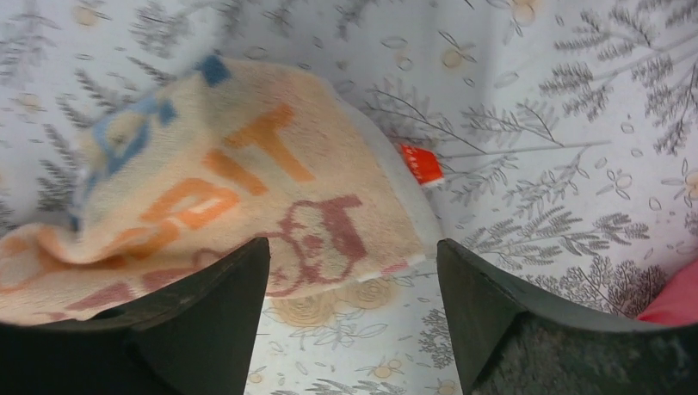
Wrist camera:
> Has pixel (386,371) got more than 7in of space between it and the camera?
Yes.
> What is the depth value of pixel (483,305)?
3.8in.
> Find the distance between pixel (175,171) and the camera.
6.6in.
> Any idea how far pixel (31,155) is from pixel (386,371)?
9.9in.
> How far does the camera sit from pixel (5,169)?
8.3in.
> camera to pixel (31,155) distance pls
8.2in.
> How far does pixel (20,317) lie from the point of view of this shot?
7.2in.
